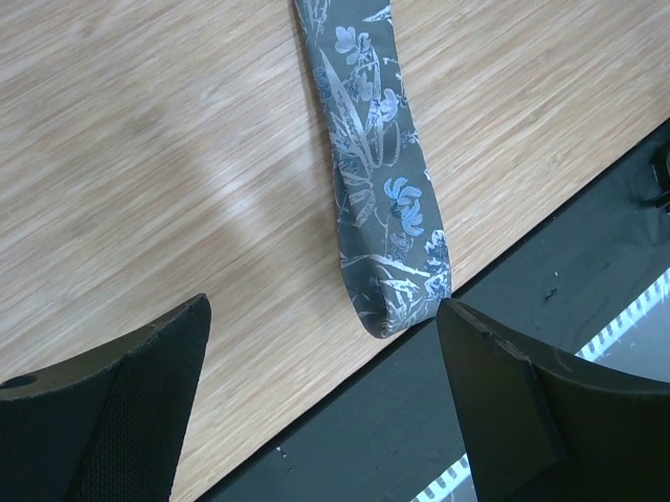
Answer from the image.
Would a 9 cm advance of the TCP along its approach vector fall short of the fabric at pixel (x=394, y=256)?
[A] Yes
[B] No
[B] No

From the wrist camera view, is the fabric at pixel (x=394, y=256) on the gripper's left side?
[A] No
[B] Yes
[A] No

